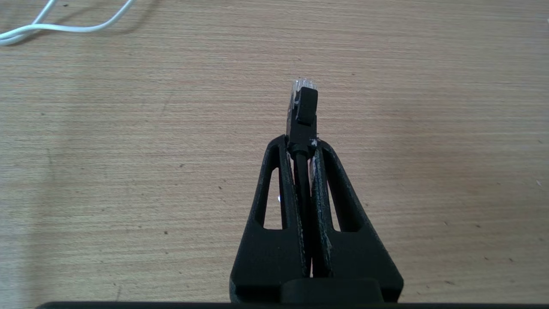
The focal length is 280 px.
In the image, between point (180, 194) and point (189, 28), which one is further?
point (189, 28)

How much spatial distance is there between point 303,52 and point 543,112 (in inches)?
6.84

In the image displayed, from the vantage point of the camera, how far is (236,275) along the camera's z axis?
0.220ft

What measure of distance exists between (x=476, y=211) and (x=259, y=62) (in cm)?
16.6

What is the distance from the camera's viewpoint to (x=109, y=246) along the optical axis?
0.148m

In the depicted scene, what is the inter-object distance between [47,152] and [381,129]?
7.92 inches

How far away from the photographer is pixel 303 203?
93mm

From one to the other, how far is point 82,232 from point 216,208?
2.83 inches

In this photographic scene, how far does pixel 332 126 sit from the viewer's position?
0.177 meters

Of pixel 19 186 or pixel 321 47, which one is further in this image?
pixel 321 47

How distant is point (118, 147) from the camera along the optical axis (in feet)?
0.529

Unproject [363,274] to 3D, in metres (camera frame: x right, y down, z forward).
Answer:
(0.022, 0.029, 0.068)

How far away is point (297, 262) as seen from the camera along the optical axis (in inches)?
2.80

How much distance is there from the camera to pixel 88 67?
0.571ft

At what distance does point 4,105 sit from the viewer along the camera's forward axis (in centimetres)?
16.3

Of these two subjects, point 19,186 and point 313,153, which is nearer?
point 313,153

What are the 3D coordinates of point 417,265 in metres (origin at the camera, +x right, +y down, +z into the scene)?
(0.080, 0.061, 0.156)

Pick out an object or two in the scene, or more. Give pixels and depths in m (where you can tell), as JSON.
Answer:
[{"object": "desk", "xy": [129, 172], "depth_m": 0.158}, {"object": "ethernet cable", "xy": [302, 116]}]
